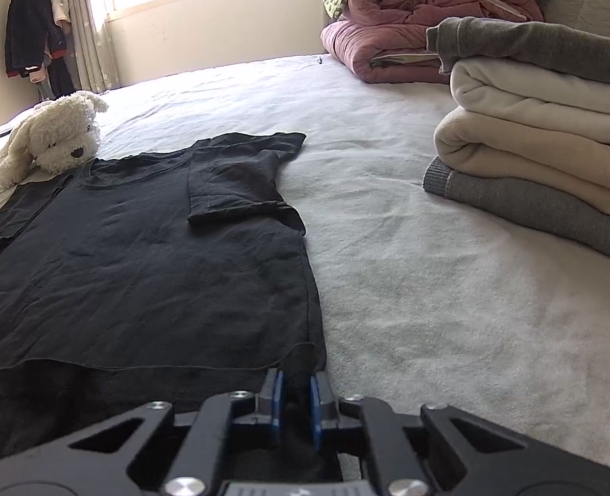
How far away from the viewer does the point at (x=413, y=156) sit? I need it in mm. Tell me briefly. In this image, the depth of the point at (x=413, y=156) is roughly 391 millimetres.
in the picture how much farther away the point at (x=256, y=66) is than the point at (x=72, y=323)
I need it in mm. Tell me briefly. The depth of the point at (x=256, y=66) exceeds that of the point at (x=72, y=323) by 985 millimetres.
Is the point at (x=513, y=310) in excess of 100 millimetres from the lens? yep
